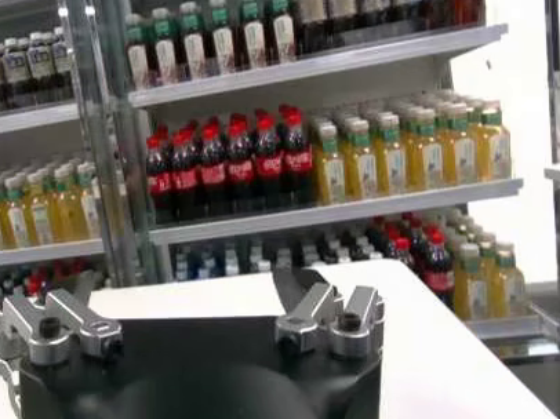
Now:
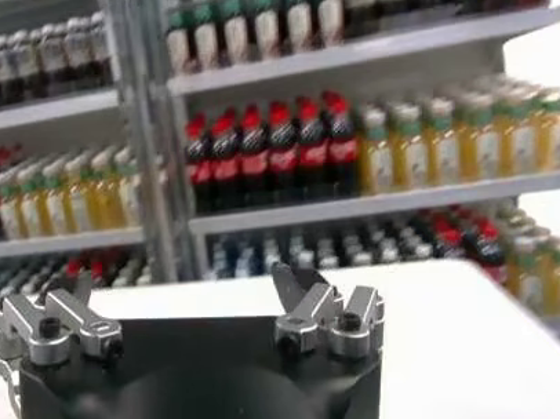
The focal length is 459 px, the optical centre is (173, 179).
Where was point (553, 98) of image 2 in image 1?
[492, 111]
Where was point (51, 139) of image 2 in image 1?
[16, 152]
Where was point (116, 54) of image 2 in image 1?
[77, 67]
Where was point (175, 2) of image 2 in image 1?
[136, 17]
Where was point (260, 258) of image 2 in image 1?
[220, 268]
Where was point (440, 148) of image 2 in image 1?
[389, 158]
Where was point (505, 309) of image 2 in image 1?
[426, 302]
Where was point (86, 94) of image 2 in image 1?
[48, 106]
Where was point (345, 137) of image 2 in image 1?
[300, 148]
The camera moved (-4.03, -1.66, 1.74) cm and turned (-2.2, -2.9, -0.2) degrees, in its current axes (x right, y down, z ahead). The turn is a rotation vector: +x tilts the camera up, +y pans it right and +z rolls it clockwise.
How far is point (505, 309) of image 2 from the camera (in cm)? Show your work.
Same point in image 1: (426, 302)
Lens distortion: small
Corrected for the turn = (426, 302) rotated by (2.2, 2.9, 0.2) degrees = (454, 288)
Disparity in x = 454 - 505 = -51 px
Pixels from centre = 454 - 173 = 281 px
Depth = (focal length * move right - pixels from centre * move ahead) / disparity = (459 * (-4.03) - 281 * 1.74) / (-51) = (-1849.77 - 488.94) / (-51) = -2338.71 / (-51) = 45.9 cm
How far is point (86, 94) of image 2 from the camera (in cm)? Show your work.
Same point in image 1: (48, 106)
Lens distortion: small
Corrected for the turn = (48, 106) rotated by (2.2, 2.9, 0.2) degrees = (72, 88)
Disparity in x = 72 - 86 = -14 px
Pixels from centre = 72 - 173 = -101 px
Depth = (focal length * move right - pixels from centre * move ahead) / disparity = (459 * (-4.03) - (-101) * 1.74) / (-14) = (-1849.77 - (-175.74)) / (-14) = -1674.03 / (-14) = 119.6 cm
